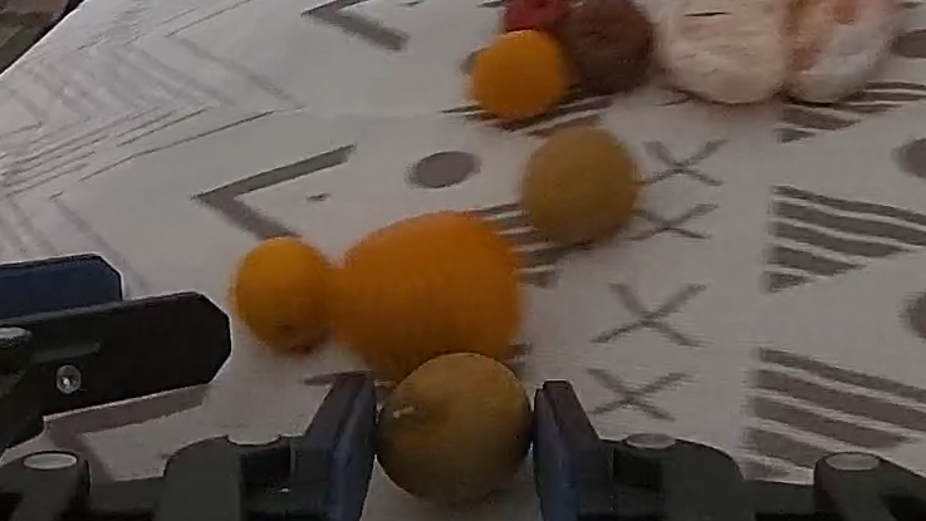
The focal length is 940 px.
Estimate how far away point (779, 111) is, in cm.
22.8
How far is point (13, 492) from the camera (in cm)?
8.1
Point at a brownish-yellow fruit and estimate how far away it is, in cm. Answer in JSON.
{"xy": [457, 418], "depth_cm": 12.9}
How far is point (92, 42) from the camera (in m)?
0.370
